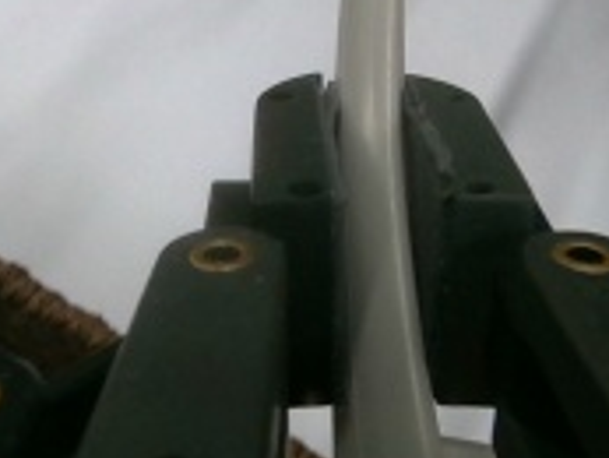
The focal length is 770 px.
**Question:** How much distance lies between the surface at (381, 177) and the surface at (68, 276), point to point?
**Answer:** Approximately 0.23 m

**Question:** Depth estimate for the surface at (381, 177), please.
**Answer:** Approximately 0.10 m

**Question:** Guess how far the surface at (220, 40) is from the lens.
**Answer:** Approximately 0.37 m

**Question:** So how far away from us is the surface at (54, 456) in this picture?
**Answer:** Approximately 0.07 m

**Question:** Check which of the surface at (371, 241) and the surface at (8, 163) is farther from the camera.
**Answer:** The surface at (8, 163)

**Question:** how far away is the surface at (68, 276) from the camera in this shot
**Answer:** Approximately 0.31 m

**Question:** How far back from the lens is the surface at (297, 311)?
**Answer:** Approximately 0.09 m

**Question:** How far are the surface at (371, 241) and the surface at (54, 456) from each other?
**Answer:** Approximately 0.04 m

